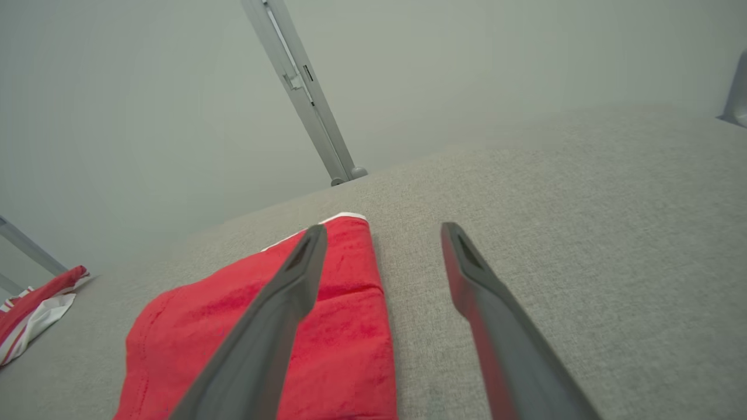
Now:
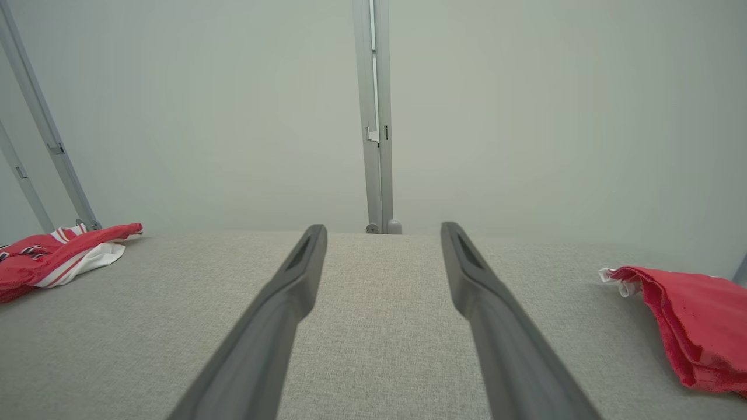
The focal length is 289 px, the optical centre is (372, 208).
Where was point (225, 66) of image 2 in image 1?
[107, 65]
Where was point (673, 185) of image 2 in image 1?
[635, 24]
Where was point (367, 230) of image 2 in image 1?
[333, 184]
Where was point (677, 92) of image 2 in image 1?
out of view
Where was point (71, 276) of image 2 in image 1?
[23, 345]
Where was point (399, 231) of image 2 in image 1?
[365, 175]
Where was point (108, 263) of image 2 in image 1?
[58, 318]
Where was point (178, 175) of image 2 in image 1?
[122, 200]
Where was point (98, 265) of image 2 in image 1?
[48, 323]
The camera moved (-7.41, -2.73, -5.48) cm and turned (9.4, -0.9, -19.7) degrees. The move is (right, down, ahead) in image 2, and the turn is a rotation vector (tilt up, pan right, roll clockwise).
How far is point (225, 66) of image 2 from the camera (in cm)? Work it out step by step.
In image 1: (107, 65)
Lens distortion: too large to triangulate
Depth by eye ≈ 71.6 cm
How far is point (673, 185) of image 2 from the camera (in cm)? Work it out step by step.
In image 1: (635, 24)
Lens distortion: too large to triangulate
Depth by eye ≈ 64.9 cm
